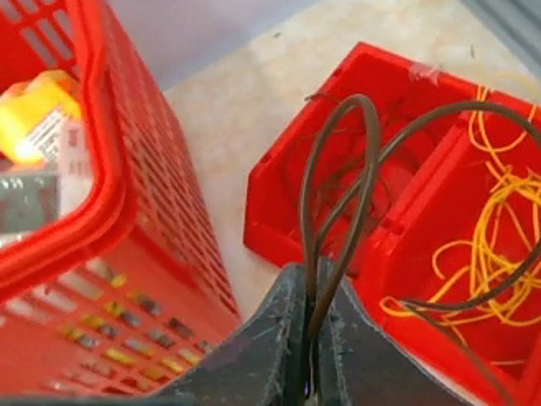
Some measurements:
Query: Range to point 235,135 in millimeters? Number only.
Result: 608
Query: distance point 356,69 and point 235,135
Give it in millimeters. Number only.
Result: 154
Query: hey which is further back, point 504,273 or point 170,257
Result: point 504,273
Query: Of the two, point 356,69 and point 416,18, which is closest to the camera?
Result: point 356,69
Query: Give the 3D distance separating point 170,257 and point 416,18. Give it in millimeters. Number only.
Result: 366
Query: What's the depth to point 352,303 in millimeters? Number only.
Result: 115
Query: I want to know how far point 504,273 is from point 352,303. Give it in millimeters. Number only.
Result: 338
